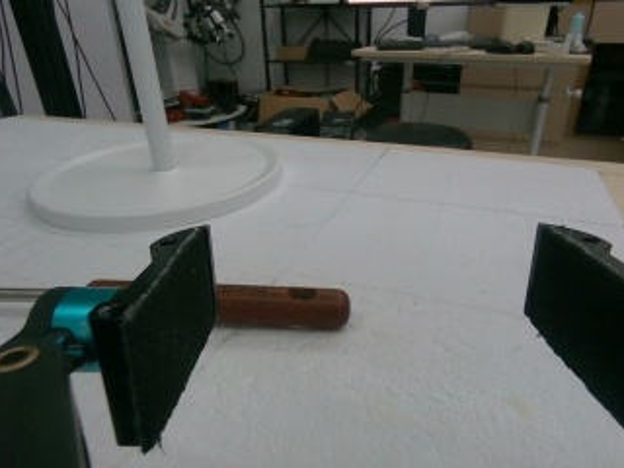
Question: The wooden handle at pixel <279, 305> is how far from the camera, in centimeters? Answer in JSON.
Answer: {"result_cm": 19.7}

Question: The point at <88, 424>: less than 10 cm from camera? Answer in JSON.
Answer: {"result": false}

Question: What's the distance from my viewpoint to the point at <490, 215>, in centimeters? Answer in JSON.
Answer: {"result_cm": 30.1}

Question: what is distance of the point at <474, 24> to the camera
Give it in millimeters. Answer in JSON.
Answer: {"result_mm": 2074}

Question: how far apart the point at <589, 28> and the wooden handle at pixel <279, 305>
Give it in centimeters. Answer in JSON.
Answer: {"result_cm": 250.7}

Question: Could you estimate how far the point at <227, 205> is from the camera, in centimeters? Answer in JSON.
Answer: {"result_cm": 31.9}

